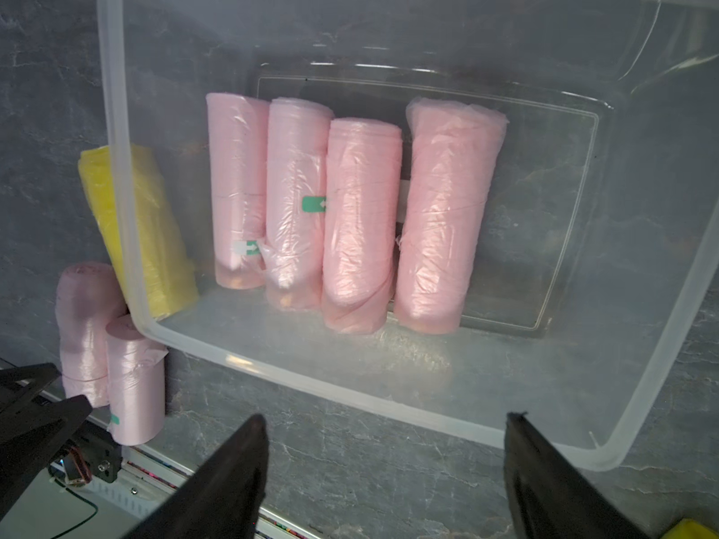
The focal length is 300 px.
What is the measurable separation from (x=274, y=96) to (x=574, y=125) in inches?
8.48

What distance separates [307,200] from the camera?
0.664 feet

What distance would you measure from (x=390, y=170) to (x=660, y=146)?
0.171 m

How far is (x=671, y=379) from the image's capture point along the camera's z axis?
208mm

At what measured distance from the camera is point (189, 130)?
0.266m

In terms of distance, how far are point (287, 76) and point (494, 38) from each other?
147 millimetres

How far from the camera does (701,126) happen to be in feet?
0.545

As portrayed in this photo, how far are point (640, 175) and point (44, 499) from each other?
2.602 ft

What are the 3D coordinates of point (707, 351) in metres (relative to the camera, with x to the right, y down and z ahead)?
(0.247, 0.054, 0.196)

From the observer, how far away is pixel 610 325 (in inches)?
8.27

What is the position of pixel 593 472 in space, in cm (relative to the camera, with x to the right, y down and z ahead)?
(19.9, 16.1, 24.5)

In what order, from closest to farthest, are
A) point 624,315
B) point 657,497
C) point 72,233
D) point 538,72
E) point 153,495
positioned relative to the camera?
point 538,72
point 624,315
point 657,497
point 72,233
point 153,495

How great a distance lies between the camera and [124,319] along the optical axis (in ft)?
1.062

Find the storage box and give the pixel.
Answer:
[354, 377]

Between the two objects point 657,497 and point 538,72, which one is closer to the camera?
point 538,72

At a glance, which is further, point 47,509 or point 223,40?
point 47,509

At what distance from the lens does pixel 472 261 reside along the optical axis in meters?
0.190

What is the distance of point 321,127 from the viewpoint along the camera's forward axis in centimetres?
19.3
